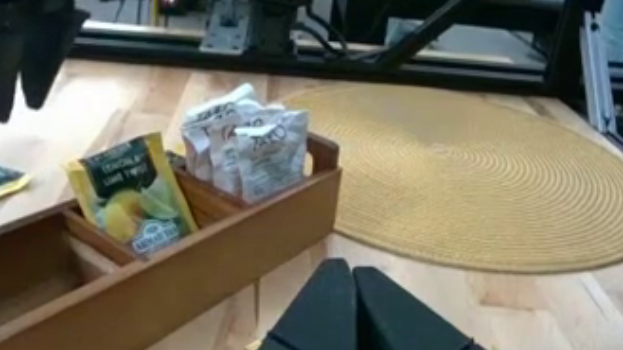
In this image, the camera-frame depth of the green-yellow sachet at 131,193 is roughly thirty-five centimetres.
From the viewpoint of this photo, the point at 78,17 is forty-two centimetres away.
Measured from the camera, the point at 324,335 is eight centimetres away.
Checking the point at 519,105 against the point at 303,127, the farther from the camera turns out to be the point at 519,105.
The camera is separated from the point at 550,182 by fifty-three centimetres.
